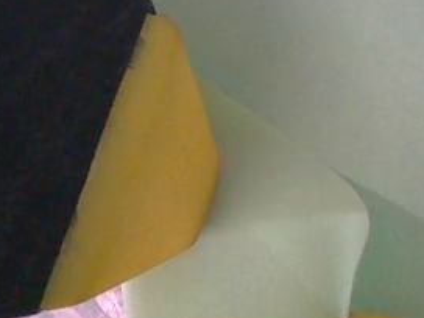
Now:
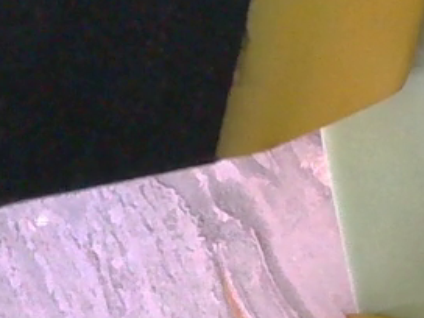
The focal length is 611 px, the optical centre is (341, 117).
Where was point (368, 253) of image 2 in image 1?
out of view
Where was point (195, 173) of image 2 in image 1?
out of view
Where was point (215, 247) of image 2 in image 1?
out of view
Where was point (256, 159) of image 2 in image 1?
[101, 308]
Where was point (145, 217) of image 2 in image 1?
out of view
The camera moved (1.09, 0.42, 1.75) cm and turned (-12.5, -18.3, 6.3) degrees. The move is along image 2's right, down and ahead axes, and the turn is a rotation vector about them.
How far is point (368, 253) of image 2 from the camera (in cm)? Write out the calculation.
Same point in image 1: out of view, so can't triangulate
Depth by eye ≈ 9.0 cm
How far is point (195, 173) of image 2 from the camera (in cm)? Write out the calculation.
Same point in image 1: out of view, so can't triangulate
Depth by eye ≈ 10.8 cm
